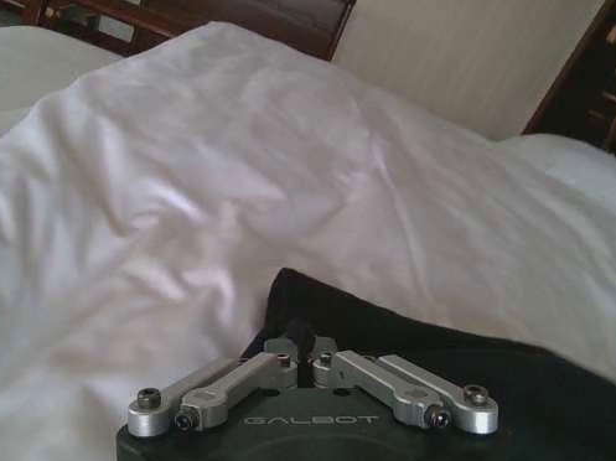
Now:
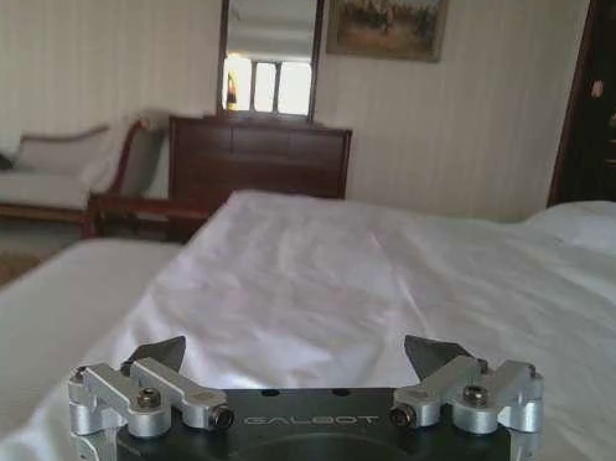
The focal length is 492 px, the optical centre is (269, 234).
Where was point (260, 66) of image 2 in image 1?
out of view
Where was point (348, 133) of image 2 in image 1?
[352, 0]
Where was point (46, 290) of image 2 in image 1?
out of view
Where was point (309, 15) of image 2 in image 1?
out of view
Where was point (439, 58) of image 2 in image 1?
out of view
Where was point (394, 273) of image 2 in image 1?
[370, 140]
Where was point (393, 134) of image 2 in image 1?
[396, 18]
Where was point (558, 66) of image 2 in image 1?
out of view
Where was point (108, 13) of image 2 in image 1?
out of view
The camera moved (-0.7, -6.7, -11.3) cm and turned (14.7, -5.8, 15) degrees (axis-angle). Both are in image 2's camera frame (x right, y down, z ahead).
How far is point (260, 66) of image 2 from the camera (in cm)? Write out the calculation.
In image 1: out of view, so can't triangulate
Estimated depth ≈ 340.3 cm
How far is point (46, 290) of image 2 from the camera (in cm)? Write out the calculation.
In image 1: out of view, so can't triangulate
Estimated depth ≈ 115.0 cm
